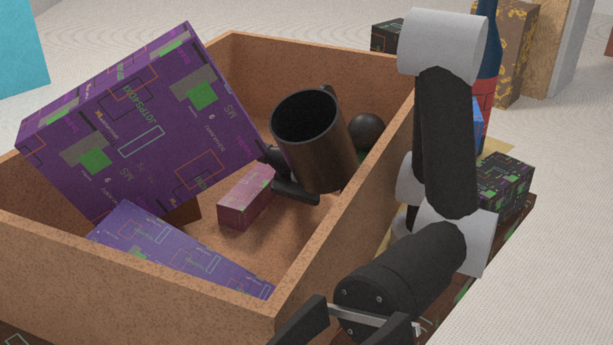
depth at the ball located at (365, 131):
87.2 centimeters
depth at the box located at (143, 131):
59.0 centimeters
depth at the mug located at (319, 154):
63.0 centimeters
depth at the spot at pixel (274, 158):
75.5 centimeters
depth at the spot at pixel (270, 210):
81.8 centimeters
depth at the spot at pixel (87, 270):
50.0 centimeters
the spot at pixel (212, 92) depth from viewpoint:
59.2 centimeters
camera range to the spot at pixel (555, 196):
228.1 centimeters
